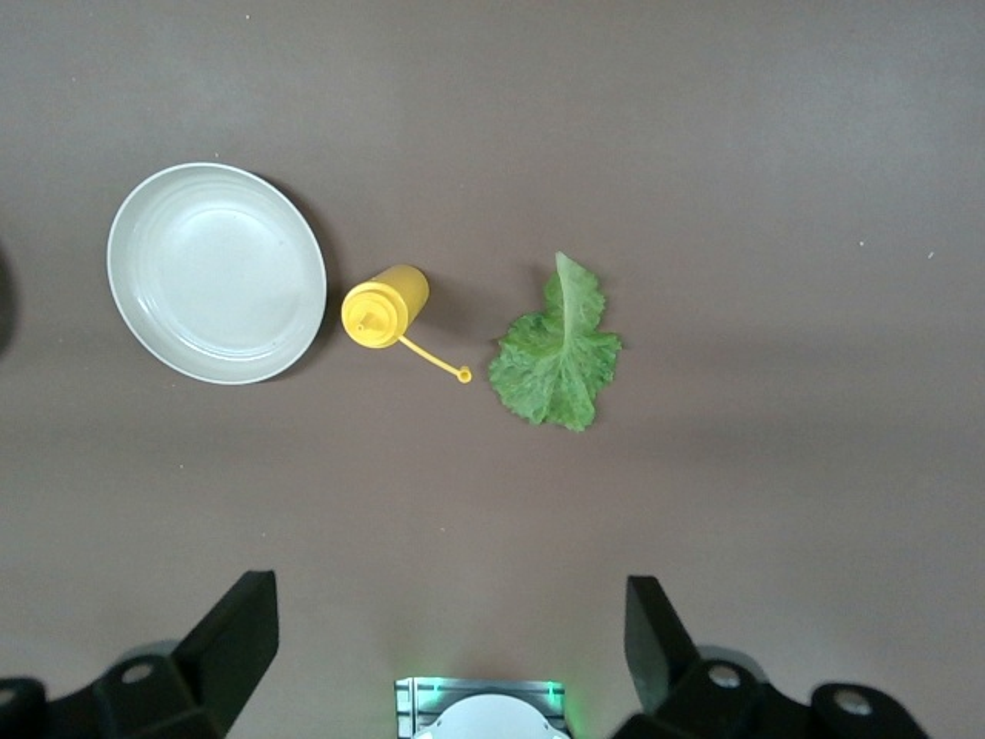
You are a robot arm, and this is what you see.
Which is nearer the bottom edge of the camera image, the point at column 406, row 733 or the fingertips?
the point at column 406, row 733
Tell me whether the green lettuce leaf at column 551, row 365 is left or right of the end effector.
right
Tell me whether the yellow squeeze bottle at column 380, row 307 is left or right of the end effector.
left
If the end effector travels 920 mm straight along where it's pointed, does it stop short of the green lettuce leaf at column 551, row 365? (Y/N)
N
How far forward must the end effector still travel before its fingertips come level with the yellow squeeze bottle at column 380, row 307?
10 in
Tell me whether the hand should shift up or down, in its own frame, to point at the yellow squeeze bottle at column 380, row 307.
up
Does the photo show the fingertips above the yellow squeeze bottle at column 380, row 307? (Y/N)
N
